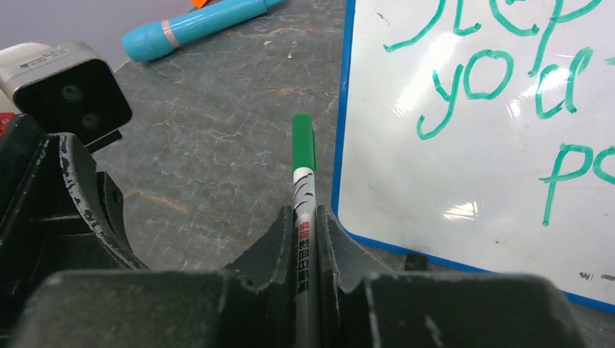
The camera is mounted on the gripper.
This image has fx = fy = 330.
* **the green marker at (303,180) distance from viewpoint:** 5.9 inches
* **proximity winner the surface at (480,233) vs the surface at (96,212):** the surface at (96,212)
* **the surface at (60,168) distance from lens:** 5.1 inches
